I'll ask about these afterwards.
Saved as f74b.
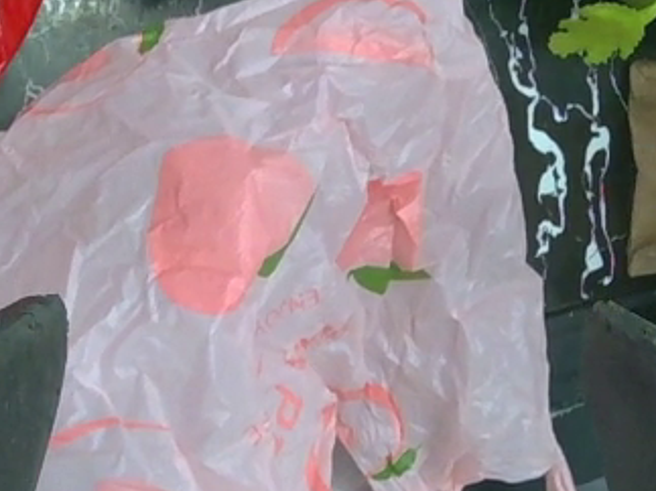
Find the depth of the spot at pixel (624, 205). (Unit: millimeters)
580 mm

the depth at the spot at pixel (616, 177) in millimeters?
575 mm

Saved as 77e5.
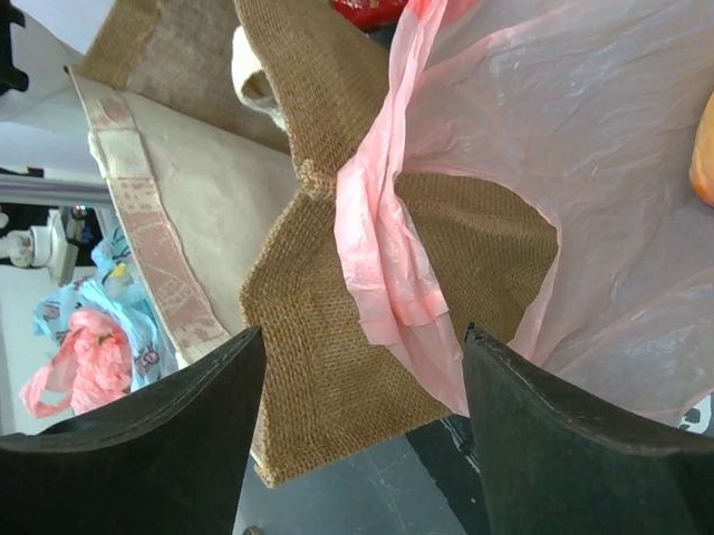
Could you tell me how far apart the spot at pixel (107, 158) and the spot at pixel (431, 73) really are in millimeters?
253 mm

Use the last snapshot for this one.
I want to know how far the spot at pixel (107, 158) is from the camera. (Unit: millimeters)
331 mm

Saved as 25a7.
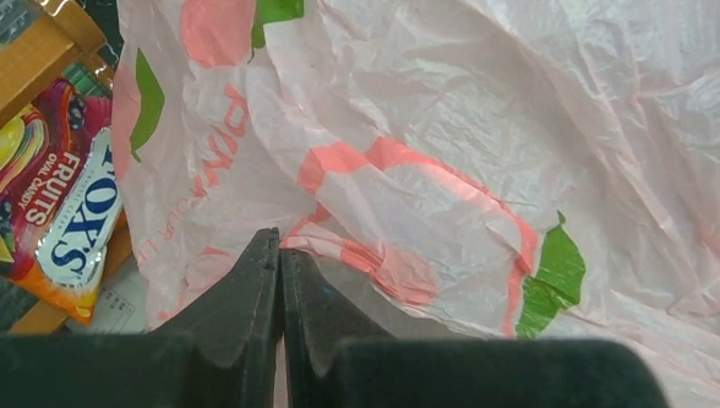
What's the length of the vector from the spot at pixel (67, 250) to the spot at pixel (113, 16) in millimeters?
313 mm

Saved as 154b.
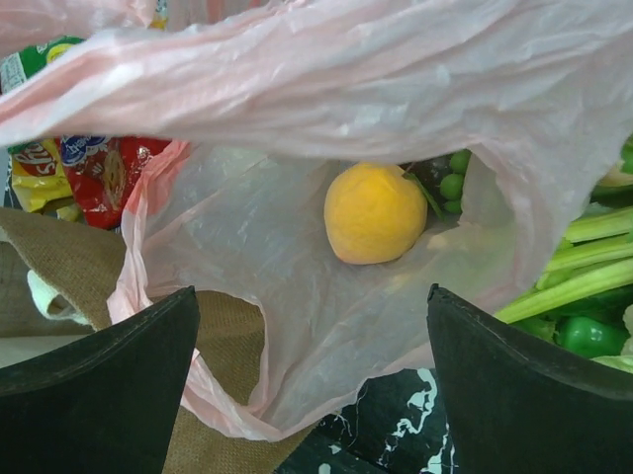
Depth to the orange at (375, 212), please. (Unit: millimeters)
301 mm

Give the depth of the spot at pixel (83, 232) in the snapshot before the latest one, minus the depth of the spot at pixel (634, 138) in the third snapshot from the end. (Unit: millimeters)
70 mm

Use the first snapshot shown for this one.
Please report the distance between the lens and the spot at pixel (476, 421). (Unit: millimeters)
437 mm

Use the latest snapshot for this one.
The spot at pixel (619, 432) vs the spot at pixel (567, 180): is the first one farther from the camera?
no

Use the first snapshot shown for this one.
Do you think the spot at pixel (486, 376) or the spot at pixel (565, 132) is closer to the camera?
the spot at pixel (486, 376)

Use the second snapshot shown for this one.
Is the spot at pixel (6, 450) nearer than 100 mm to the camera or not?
yes

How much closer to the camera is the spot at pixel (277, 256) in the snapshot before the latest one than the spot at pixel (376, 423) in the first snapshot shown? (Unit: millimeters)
331 mm

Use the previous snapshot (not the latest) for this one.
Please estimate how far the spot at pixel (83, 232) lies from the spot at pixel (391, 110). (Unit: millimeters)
215 mm

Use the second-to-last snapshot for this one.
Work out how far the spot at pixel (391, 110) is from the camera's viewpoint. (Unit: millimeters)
141 mm

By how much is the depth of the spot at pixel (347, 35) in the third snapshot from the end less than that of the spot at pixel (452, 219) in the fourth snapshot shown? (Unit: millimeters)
71 mm

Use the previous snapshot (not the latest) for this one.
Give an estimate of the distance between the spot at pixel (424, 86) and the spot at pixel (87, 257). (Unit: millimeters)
225 mm

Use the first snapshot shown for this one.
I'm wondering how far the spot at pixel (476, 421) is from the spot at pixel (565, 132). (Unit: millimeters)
212 mm

